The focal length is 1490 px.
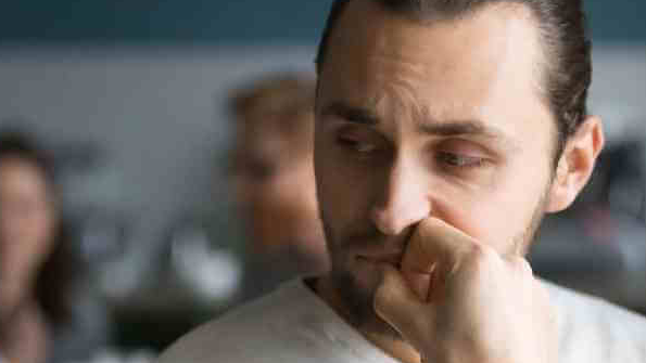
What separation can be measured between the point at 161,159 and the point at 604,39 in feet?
5.45

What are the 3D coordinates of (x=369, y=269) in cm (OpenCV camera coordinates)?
(3, 6, 99)

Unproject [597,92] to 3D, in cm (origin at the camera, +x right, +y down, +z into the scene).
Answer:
(98, -32, 535)

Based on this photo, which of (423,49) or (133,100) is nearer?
(423,49)

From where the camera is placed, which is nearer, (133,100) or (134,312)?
(134,312)

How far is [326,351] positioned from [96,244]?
163 inches

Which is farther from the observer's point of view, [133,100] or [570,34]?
[133,100]

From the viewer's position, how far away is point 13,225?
336 centimetres

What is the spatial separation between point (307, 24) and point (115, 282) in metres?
1.31

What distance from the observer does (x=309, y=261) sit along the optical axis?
2.17m

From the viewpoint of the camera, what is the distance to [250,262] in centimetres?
225

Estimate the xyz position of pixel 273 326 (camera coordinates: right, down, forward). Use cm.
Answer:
(-3, 10, 104)

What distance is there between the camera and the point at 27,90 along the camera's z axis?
550 centimetres

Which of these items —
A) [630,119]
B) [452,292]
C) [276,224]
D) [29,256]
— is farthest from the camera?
[630,119]

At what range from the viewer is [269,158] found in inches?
95.3

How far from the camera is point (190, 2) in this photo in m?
5.50

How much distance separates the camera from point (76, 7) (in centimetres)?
553

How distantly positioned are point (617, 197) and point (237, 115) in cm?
289

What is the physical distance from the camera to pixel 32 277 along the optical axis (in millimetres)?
3433

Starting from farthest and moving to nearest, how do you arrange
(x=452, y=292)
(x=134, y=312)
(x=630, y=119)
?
(x=630, y=119), (x=134, y=312), (x=452, y=292)

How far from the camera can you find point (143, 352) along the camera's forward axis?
4215 mm

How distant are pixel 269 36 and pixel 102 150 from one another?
2.43 ft

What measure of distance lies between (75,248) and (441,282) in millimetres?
2685
